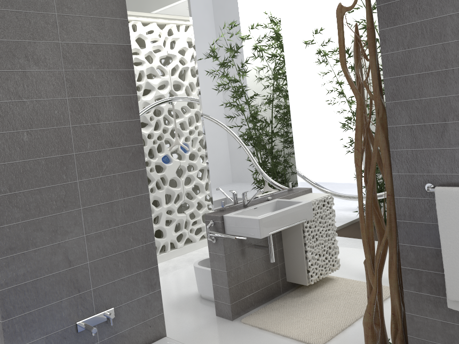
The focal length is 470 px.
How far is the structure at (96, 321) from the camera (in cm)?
226.9
